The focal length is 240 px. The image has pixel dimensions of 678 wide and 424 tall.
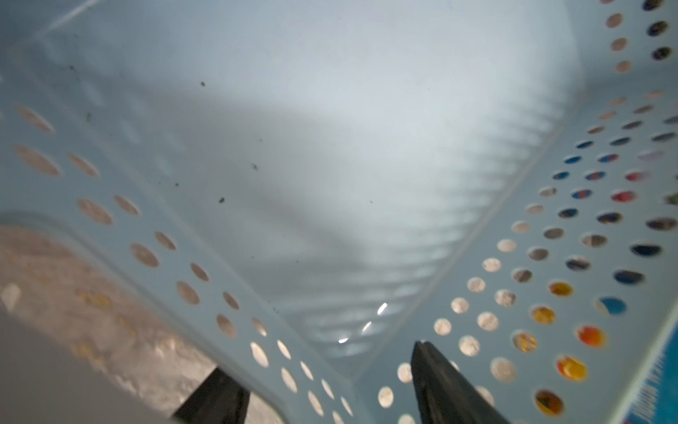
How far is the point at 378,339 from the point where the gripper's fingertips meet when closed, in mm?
55

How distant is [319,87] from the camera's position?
0.346ft

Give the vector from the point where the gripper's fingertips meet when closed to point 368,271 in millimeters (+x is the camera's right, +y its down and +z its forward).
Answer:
(19, -22, 34)

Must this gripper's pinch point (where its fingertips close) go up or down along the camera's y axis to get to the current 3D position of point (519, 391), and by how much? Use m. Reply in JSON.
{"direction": "down", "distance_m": 0.018}

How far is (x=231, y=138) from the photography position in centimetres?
9.9

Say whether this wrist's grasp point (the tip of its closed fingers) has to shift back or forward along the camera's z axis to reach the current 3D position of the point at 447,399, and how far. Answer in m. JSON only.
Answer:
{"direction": "back", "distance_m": 0.028}

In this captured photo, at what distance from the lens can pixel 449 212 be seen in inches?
5.50

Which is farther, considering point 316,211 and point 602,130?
point 602,130

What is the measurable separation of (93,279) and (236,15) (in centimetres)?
11.0

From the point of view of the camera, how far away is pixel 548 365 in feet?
0.326

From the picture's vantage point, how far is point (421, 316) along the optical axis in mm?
141

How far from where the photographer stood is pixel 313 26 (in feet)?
0.332

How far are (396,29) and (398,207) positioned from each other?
0.264ft

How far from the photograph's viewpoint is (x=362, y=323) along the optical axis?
0.135 m

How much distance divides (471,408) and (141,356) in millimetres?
121

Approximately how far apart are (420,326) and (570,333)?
0.211 ft

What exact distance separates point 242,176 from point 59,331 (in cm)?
8.5

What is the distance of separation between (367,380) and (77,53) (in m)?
0.185

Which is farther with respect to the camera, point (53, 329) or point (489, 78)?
point (489, 78)

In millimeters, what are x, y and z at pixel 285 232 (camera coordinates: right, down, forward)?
(-23, 8, 112)

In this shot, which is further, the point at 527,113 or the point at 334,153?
the point at 527,113

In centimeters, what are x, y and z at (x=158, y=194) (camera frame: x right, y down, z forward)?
(-6.9, -0.8, 9.4)

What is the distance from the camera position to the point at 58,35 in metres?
0.078

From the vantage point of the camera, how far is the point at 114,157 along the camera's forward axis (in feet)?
0.287

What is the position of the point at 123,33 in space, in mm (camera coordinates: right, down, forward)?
(-74, -60, 84)
